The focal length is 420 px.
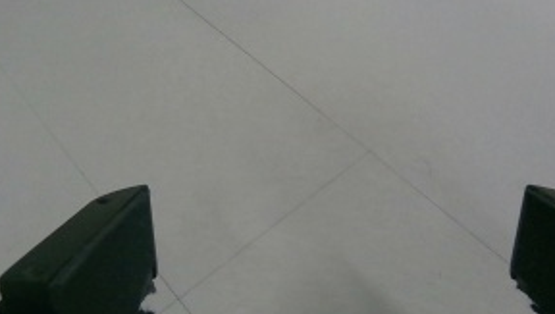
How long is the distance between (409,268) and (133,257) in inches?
3.80

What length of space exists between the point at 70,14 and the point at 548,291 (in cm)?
23.7

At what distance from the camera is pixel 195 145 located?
0.173 meters

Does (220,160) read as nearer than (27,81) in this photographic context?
Yes

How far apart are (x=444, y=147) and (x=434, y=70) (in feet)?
0.159

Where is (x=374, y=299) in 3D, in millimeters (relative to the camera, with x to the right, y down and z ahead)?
(33, 48, 136)

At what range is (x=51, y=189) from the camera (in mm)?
159

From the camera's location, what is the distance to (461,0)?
24.1 cm

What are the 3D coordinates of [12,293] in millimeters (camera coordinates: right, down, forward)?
(-39, 20, 62)

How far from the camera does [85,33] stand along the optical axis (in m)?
0.213

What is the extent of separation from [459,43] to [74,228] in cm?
20.7

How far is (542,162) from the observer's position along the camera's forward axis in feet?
0.564

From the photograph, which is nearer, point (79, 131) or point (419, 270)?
point (419, 270)

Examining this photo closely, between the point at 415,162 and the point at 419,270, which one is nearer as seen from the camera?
the point at 419,270

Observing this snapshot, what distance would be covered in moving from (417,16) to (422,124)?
79 mm

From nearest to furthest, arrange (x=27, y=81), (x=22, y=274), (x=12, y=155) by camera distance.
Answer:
(x=22, y=274), (x=12, y=155), (x=27, y=81)

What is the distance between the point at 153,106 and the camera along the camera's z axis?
0.186 m

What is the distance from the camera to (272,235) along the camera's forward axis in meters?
0.150

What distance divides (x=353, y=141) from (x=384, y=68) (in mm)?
50

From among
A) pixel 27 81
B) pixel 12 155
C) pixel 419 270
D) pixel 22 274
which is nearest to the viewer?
pixel 22 274

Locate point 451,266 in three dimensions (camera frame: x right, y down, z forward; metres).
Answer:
(0.062, 0.039, 0.143)

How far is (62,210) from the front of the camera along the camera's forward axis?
0.505 feet

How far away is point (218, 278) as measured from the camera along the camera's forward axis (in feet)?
0.458
